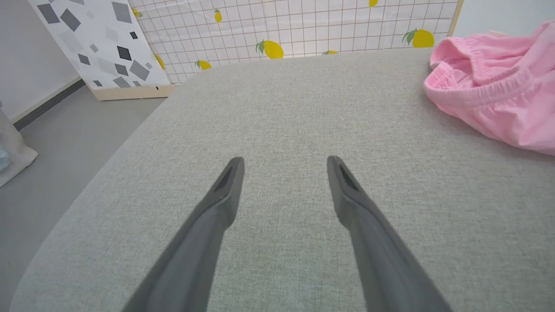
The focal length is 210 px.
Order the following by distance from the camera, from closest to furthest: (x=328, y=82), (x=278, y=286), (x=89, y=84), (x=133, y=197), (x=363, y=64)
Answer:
(x=278, y=286), (x=133, y=197), (x=328, y=82), (x=363, y=64), (x=89, y=84)

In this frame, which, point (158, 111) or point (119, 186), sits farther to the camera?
point (158, 111)

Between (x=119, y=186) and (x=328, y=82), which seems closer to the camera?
(x=119, y=186)

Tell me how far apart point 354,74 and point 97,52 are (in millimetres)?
1308

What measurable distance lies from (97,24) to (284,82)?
3.710ft

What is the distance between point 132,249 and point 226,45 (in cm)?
92.6

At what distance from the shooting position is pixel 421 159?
7.59 inches

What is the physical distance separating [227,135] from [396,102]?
0.689ft

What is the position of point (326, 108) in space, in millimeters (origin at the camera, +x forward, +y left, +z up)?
(268, -64, 51)

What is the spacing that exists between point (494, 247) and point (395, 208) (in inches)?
2.67

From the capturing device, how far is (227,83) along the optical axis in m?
0.376

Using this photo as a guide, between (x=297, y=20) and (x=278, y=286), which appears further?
(x=297, y=20)

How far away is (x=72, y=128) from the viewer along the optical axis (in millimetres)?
1136

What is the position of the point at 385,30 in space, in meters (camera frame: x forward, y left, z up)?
(0.796, -0.420, 0.447)

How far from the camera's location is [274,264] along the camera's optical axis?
0.519 ft

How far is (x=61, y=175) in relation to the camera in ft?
2.854

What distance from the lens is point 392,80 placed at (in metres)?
0.292

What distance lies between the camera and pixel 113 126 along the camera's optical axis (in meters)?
1.074

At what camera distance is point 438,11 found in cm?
72.5

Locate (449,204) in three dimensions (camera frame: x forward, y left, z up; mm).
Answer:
(163, -138, -45)

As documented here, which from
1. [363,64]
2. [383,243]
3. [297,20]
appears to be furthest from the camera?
[297,20]

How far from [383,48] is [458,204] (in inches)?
33.85

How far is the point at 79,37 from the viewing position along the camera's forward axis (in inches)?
39.13
